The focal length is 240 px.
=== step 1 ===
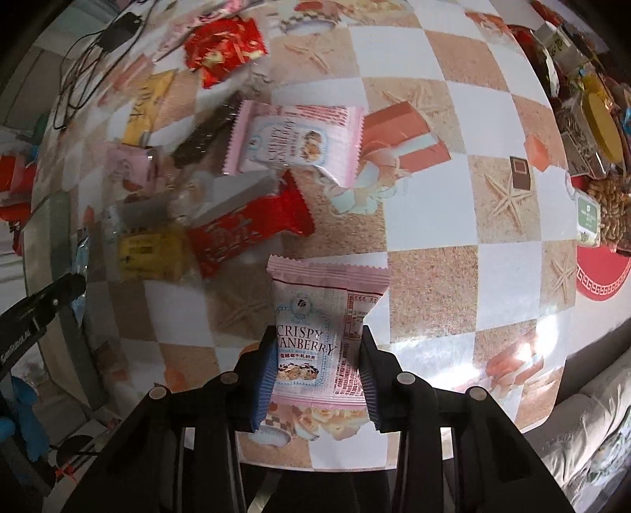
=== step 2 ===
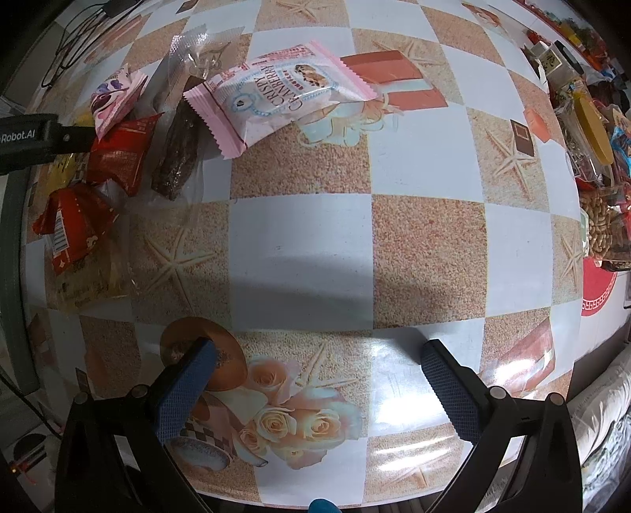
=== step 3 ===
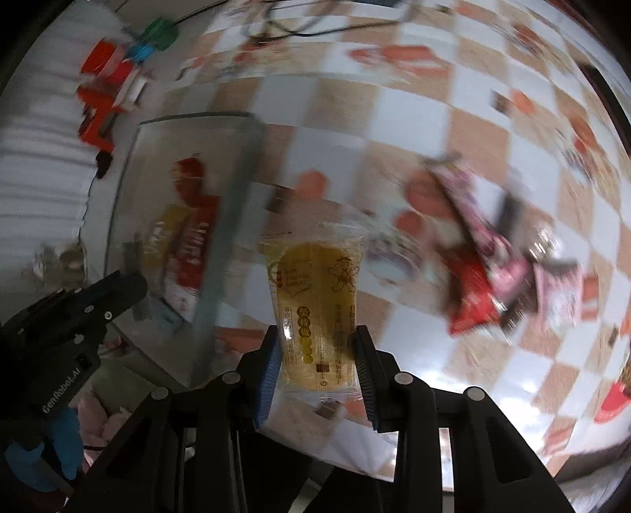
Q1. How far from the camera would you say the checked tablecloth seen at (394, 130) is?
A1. around 18.9 centimeters

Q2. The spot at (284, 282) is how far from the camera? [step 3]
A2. around 10.8 centimeters

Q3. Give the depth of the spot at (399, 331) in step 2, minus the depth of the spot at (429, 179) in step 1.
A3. -2.9 centimeters

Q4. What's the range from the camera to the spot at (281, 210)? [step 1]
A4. around 15.3 centimeters

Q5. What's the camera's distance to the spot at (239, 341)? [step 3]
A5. around 24.7 centimeters

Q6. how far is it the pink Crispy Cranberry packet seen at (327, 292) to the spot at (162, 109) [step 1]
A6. around 23.9 centimeters

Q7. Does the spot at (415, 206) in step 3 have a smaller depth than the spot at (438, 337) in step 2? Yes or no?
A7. no

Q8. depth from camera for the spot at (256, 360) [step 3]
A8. around 9.1 centimeters

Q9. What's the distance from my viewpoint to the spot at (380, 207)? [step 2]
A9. around 12.0 centimeters

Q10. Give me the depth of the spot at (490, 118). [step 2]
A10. around 11.3 centimeters

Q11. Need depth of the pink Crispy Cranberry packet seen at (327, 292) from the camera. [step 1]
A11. around 10.9 centimeters

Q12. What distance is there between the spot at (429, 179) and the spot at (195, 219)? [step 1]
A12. around 18.2 centimeters

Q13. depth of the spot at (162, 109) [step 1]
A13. around 16.7 centimeters

